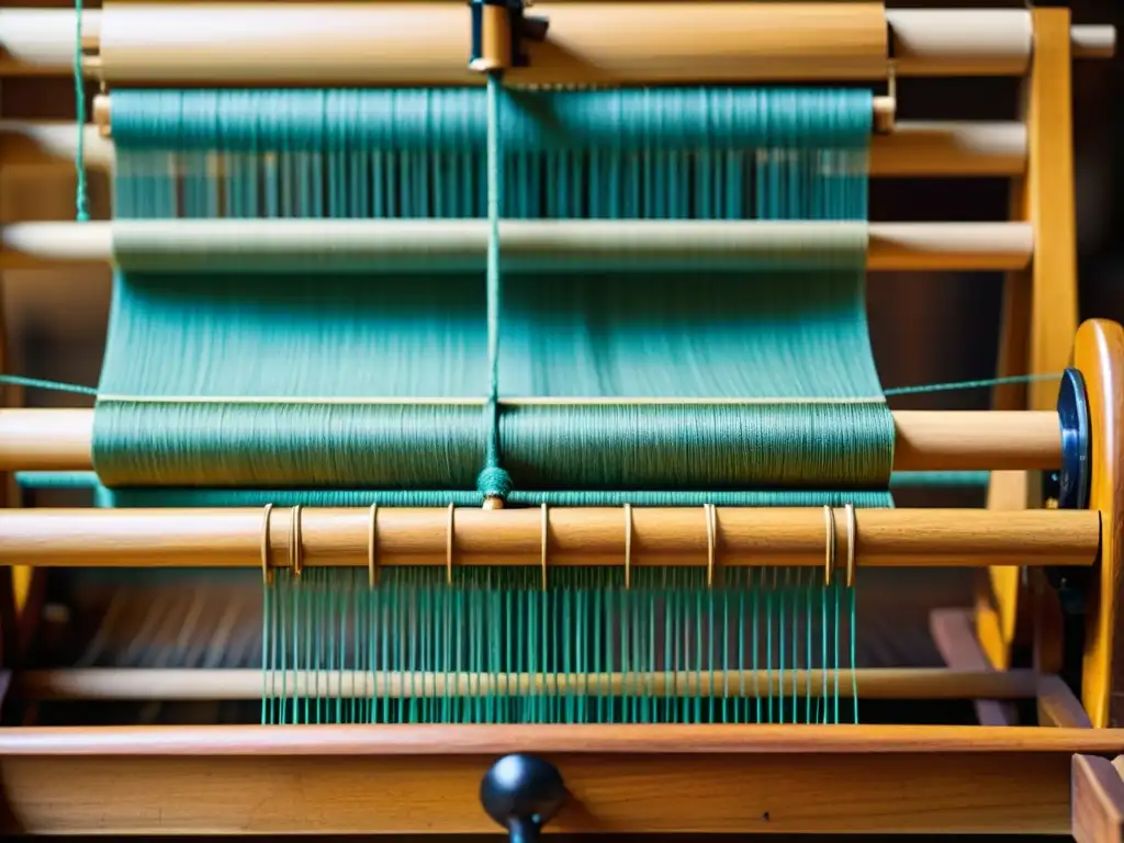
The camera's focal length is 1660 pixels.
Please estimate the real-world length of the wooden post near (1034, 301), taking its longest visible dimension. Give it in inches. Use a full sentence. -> At full length, the wooden post near (1034, 301) measures close to 20.3 inches.
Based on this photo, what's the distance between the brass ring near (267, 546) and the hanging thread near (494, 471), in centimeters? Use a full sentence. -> The hanging thread near (494, 471) lies at a distance from the brass ring near (267, 546) of about 16.3 centimeters.
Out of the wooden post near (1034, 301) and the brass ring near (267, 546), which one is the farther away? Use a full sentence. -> Of the wooden post near (1034, 301) and the brass ring near (267, 546), the camera is farther from the wooden post.
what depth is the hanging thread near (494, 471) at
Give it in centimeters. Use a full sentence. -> The camera is separated from the hanging thread near (494, 471) by 115.2 centimeters.
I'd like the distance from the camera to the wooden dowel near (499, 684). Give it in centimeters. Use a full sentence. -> From the lens, the wooden dowel near (499, 684) is about 120.1 centimeters away.
